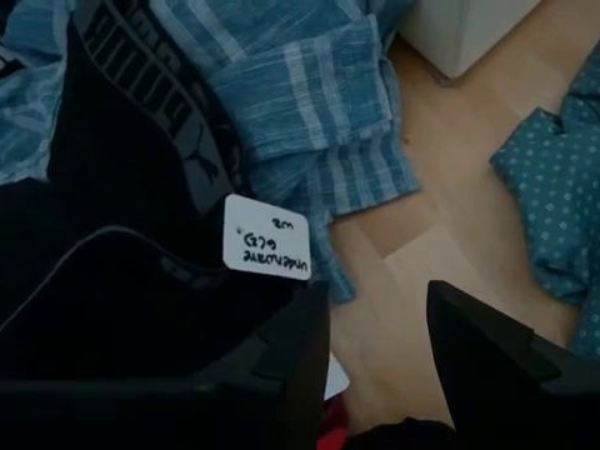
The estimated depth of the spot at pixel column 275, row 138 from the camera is 8.8 in.
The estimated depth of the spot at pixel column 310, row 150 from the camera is 9.0 in.
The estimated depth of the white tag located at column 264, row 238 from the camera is 7.6 in.
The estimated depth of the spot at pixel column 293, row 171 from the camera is 9.1 in.
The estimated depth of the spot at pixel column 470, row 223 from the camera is 9.5 in.
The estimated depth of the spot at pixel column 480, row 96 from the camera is 10.6 in.
